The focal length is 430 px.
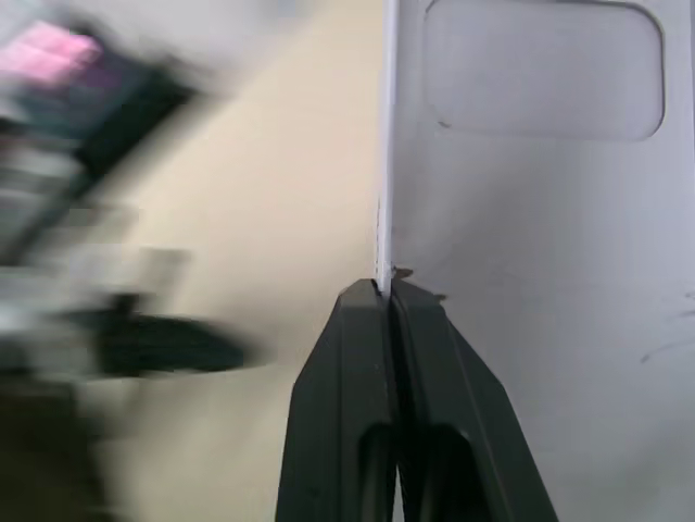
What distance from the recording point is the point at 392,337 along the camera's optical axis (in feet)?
0.252

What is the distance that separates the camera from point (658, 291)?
0.130 metres

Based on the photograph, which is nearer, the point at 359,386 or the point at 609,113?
the point at 359,386

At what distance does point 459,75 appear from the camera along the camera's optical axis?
139mm

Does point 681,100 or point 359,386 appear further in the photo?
point 681,100

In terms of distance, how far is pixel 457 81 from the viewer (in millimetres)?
139

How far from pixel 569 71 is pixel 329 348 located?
13.8 centimetres

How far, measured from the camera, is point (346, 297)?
81 millimetres

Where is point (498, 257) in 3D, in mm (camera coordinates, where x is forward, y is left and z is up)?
(127, -47, 1)

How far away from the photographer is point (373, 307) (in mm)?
77

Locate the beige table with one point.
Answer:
(283,197)

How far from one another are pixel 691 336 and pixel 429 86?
11.0 cm

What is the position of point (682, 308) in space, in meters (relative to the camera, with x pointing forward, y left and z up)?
(0.129, -0.104, -0.015)

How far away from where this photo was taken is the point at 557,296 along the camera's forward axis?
0.415ft

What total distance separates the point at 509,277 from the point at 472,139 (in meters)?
0.045

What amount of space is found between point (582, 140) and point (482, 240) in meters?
0.052

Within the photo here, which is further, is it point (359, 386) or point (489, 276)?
point (489, 276)

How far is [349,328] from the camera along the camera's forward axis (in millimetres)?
71
